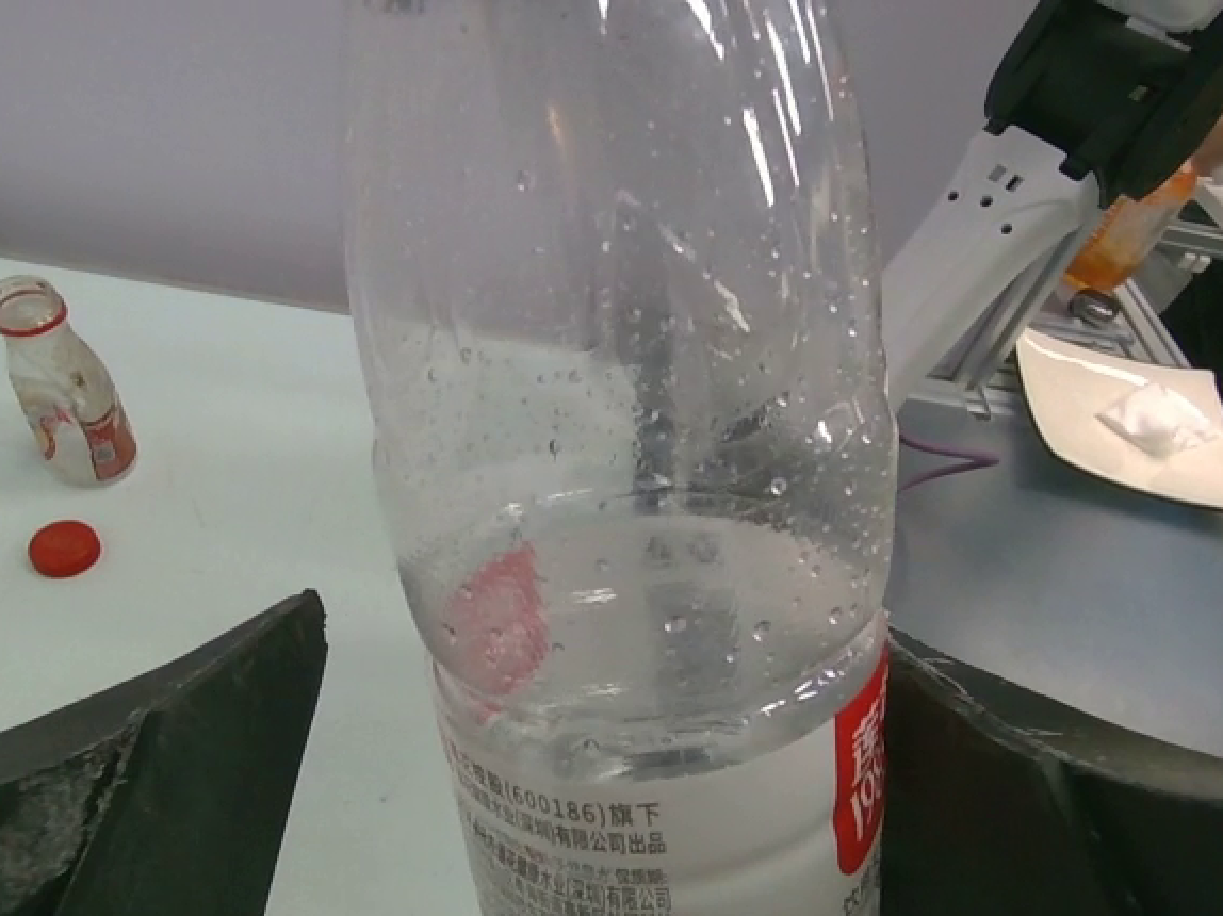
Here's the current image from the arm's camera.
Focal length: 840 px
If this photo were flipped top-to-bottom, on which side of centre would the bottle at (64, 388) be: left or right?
left
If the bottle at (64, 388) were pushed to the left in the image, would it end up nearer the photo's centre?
no
